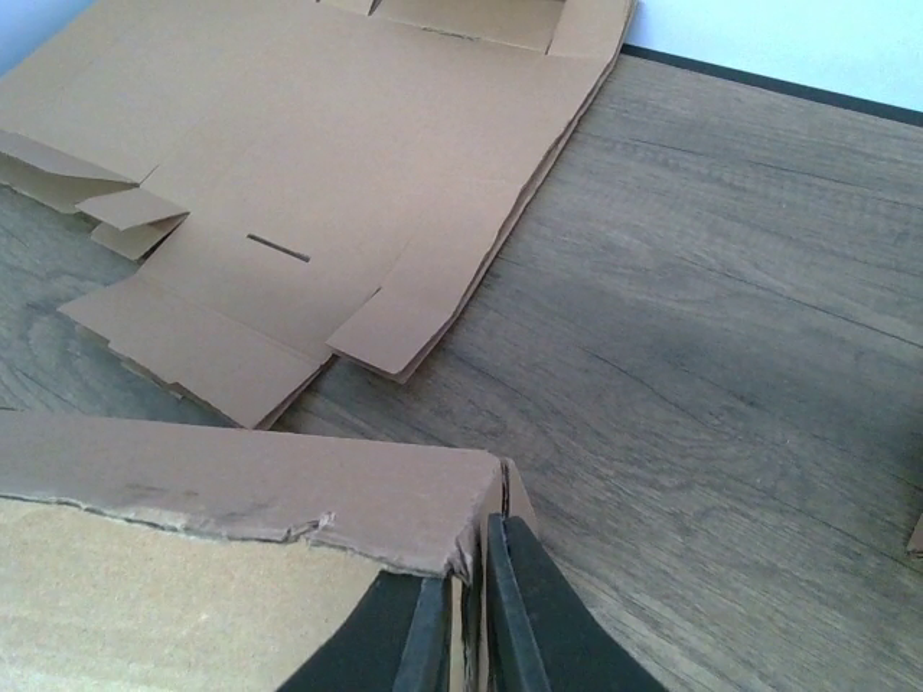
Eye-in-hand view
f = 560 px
To center the gripper's aim on the paper box near (343, 154), which vertical direction in the camera picture?
up
How far forward until the jaws are level with the paper box near (343, 154)?
39.0 cm
I need to center on the paper box near (343, 154). Shift left or right?
left
